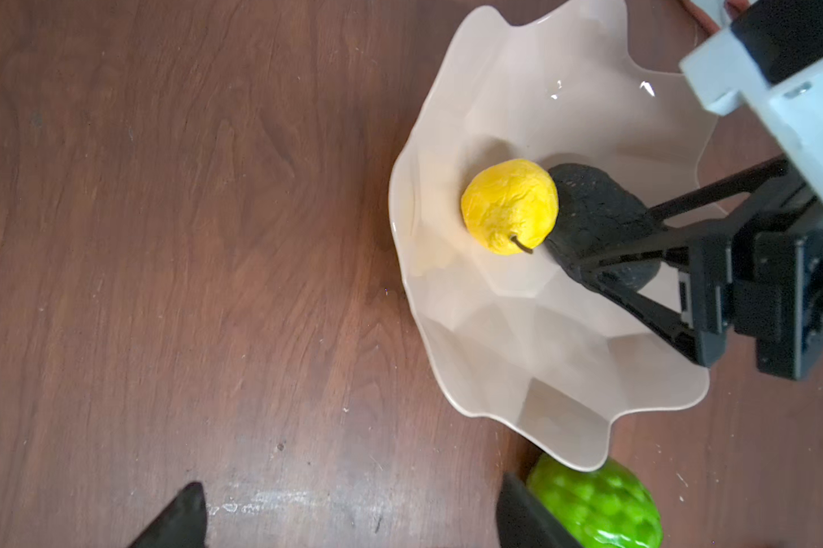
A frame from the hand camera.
Relative to the camera, the yellow fruit at <508, 200> sits at a depth of 0.232 m.
The separation between the fingertips and the fruit bowl at <545, 360> measures 0.208 m.
Horizontally, the yellow fruit at <508, 200> is offset from the gripper to the right.
